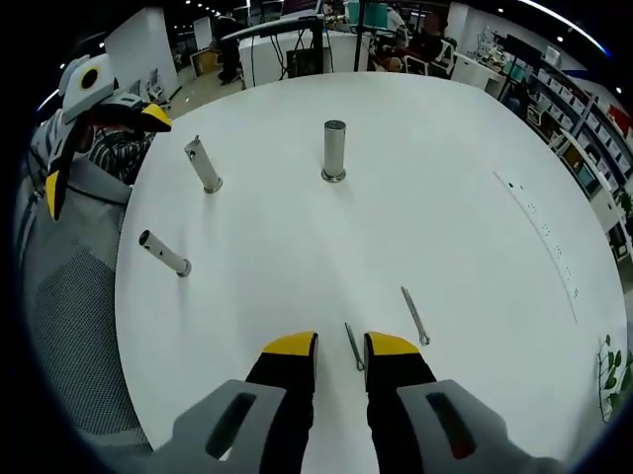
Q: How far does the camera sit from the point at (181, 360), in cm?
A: 12.6 cm or so.
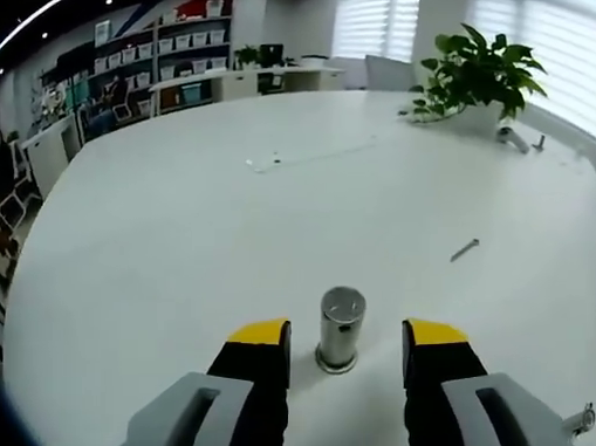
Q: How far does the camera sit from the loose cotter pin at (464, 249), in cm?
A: 20.5 cm or so.
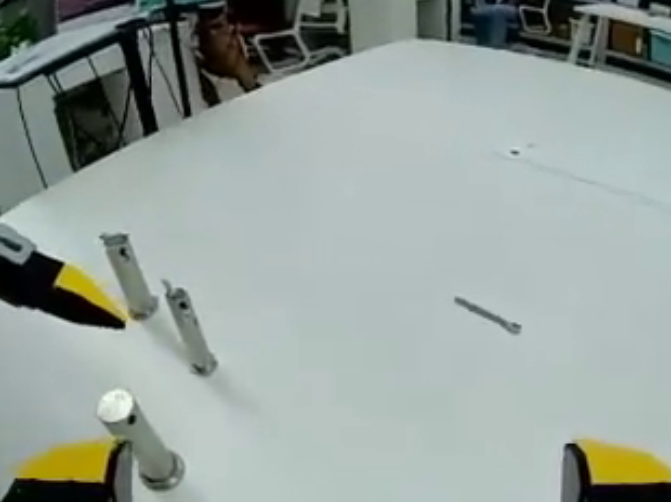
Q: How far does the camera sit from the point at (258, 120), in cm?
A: 64.4 cm or so.
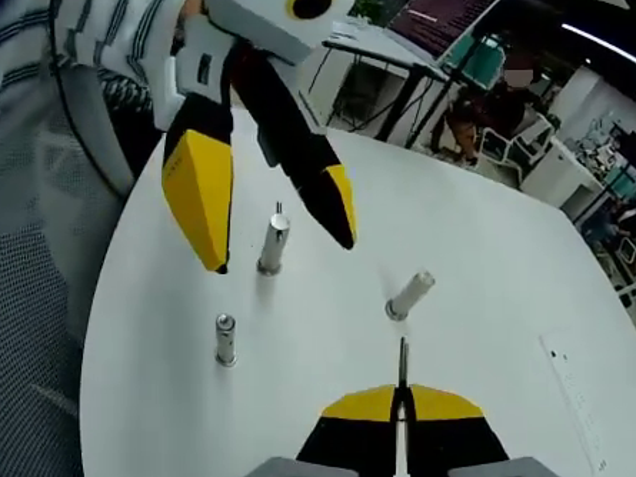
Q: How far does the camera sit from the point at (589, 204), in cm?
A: 255.5 cm or so.
